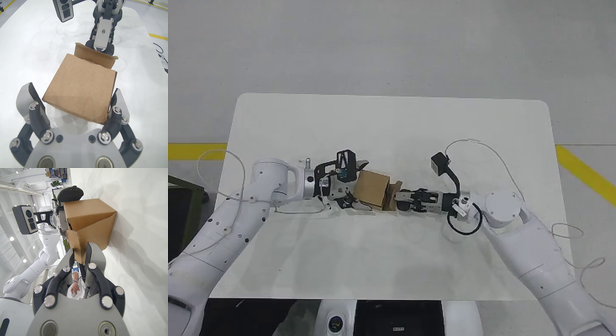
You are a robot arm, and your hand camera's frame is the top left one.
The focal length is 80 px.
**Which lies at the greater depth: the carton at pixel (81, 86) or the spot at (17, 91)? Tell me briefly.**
Probably the spot at (17, 91).

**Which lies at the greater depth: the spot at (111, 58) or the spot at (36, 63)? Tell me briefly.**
Probably the spot at (36, 63).

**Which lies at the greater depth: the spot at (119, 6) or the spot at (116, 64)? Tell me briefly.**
Probably the spot at (116, 64).

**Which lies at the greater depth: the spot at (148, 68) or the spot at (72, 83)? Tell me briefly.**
Probably the spot at (148, 68).

